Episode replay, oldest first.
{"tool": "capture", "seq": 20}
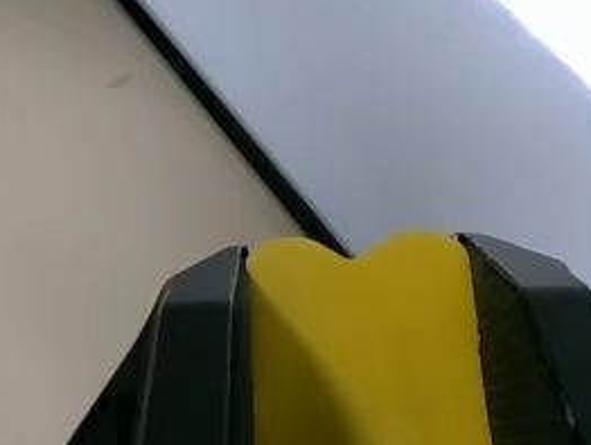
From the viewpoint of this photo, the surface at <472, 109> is 0.164 m away.
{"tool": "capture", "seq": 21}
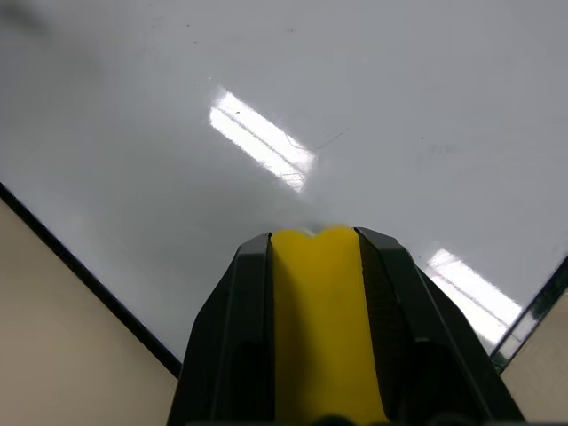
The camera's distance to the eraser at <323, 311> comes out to 0.085 m.
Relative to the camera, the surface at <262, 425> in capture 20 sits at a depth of 0.085 m.
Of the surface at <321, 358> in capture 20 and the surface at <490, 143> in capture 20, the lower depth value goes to the surface at <321, 358> in capture 20.
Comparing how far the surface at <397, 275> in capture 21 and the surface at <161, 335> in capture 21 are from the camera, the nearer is the surface at <397, 275> in capture 21.
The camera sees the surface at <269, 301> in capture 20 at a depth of 0.092 m.
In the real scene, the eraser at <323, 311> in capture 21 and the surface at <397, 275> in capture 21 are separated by 0.022 m, point to point.
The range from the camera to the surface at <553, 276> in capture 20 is 0.087 m.
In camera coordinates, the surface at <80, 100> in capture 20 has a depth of 0.181 m.
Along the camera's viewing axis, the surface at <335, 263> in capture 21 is 0.089 m out.
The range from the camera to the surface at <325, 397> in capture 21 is 0.079 m.
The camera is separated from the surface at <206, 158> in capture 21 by 0.126 m.
